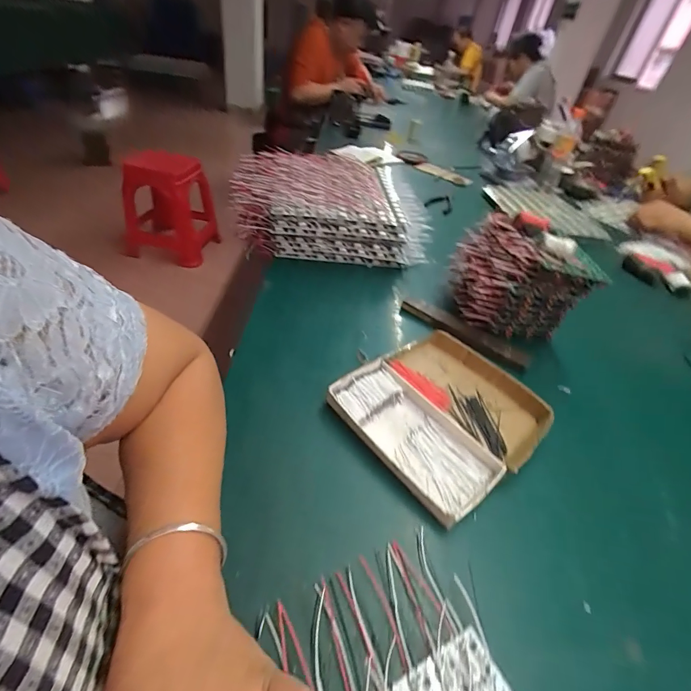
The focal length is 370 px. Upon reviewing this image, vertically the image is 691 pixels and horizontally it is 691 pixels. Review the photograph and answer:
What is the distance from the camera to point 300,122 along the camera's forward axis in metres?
1.904

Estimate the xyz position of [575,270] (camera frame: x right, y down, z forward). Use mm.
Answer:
(297, -97, 476)

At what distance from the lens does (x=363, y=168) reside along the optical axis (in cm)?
76.4

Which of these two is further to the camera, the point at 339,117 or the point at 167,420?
the point at 339,117

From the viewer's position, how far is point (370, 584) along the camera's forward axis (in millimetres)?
302

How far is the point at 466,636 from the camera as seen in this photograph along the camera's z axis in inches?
11.09

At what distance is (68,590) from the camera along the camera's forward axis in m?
0.177

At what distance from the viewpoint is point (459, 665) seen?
0.268 m

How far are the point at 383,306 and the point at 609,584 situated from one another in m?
0.418

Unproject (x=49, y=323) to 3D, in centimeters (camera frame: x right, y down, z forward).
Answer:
(-14.3, -1.1, 17.8)

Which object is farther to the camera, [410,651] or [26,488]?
[410,651]

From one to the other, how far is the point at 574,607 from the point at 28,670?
37.0cm

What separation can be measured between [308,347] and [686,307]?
757 millimetres

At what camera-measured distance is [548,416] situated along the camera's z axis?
0.429 metres

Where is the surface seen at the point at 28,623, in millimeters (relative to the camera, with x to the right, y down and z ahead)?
(-135, 118, 157)

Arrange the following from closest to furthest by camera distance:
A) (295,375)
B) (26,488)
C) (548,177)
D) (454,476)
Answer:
(26,488), (454,476), (295,375), (548,177)

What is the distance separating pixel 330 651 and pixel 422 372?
309 millimetres

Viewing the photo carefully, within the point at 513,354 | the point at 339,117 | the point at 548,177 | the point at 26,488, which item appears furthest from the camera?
the point at 339,117

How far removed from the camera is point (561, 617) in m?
0.303

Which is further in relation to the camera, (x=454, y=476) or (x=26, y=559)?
(x=454, y=476)

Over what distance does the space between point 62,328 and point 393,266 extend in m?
0.575

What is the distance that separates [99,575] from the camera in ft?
0.669

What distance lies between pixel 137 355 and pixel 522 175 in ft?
4.137
